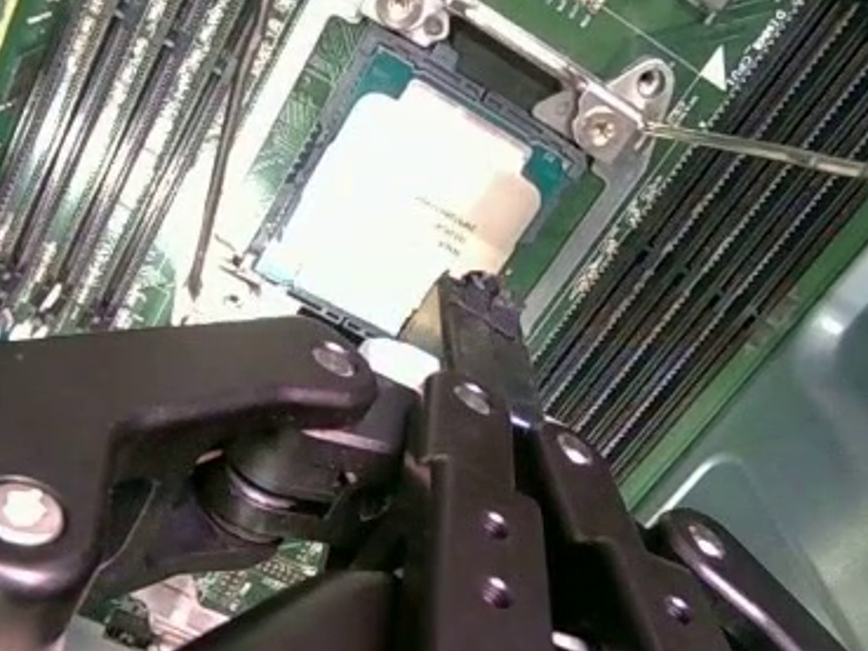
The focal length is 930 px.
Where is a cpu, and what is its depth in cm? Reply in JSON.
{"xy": [417, 200], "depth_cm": 18.8}
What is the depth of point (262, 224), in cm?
19.5
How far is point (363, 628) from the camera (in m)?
0.08
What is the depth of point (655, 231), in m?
0.20
